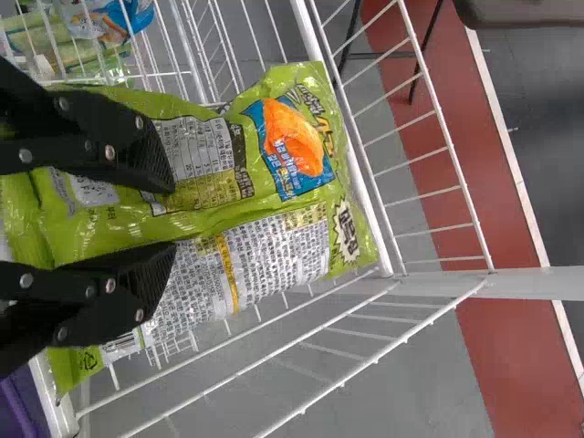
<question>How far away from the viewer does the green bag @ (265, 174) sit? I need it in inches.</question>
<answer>8.4 inches</answer>
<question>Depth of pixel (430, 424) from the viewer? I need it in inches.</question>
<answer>63.6 inches</answer>
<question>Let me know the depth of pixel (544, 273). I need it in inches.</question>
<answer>8.2 inches</answer>
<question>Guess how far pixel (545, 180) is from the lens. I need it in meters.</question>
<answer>2.335 meters</answer>
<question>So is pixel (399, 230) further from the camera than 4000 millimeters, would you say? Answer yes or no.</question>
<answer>no</answer>
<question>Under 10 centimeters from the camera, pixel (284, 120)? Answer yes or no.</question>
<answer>no</answer>
